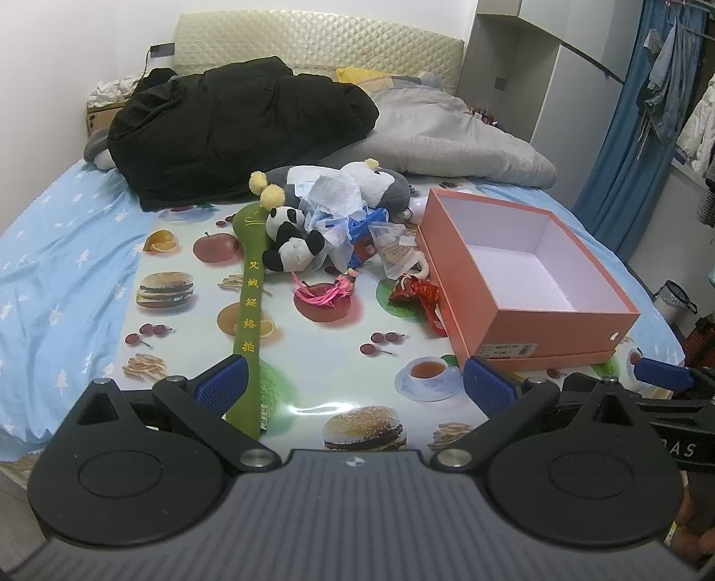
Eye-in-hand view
> From where the camera stands, is the surface at x=175, y=319 or the surface at x=498, y=162 closer?
The surface at x=175, y=319
> Please compare the surface at x=403, y=67 and the surface at x=375, y=280 and say which is nearer to the camera.
The surface at x=375, y=280
> Where along the depth axis is the surface at x=195, y=215, counting from the camera?
62.1 cm
> How far back from the lens is the surface at x=571, y=133?
179.4 cm
> distance from camera to the surface at x=635, y=194?
168.2 cm
> What distance is there between the surface at x=403, y=67 and the surface at x=571, y=133?
122.4 cm
> what's the real distance the surface at x=635, y=194 to the surface at x=195, y=215
256.2 cm
